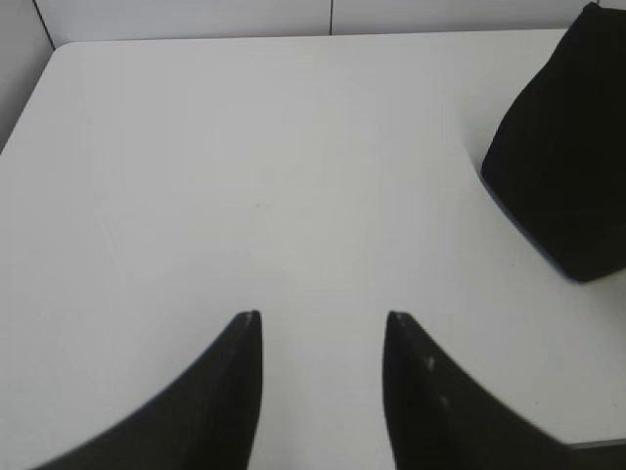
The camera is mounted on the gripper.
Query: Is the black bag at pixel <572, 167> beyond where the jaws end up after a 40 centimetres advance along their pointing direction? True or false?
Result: false
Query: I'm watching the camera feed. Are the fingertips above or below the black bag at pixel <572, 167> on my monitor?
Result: The fingertips appear below the black bag at pixel <572, 167> in the image.
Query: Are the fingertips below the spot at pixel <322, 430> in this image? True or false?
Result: False.
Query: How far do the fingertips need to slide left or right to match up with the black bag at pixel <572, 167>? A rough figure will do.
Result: My estimate is 8 inches right.
